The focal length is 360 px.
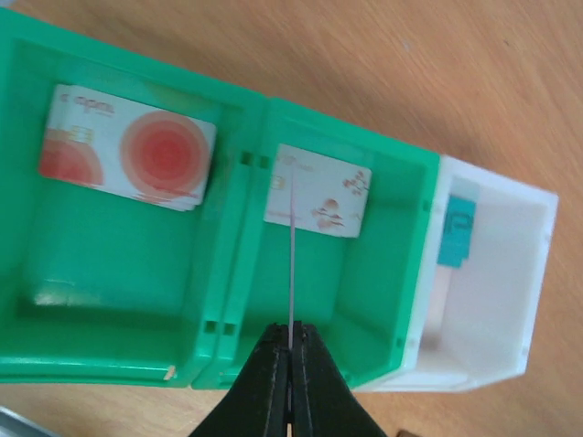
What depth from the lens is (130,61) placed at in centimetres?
16.2

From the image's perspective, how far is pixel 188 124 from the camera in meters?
0.22

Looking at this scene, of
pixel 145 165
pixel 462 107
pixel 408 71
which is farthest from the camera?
pixel 462 107

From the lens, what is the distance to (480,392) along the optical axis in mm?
371

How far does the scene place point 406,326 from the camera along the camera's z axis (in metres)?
0.23

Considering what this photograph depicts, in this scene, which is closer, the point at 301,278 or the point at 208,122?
the point at 208,122

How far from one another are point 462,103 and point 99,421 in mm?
394

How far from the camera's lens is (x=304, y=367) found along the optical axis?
0.07 metres

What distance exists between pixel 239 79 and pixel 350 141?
0.10 meters

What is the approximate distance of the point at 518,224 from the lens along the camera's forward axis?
0.950ft

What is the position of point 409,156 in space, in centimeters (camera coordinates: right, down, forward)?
(7.4, -3.9, 22.4)

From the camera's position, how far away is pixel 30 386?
0.22 m

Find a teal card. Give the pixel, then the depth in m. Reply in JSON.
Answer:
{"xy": [456, 232], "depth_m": 0.319}

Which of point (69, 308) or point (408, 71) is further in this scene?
point (408, 71)

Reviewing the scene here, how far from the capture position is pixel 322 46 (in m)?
0.28

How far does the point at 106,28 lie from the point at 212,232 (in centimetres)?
15.3

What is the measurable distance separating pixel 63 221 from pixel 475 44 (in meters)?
0.38

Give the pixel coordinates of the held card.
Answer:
(291, 274)

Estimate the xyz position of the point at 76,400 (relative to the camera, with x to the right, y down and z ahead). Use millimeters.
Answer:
(-142, 121, 234)
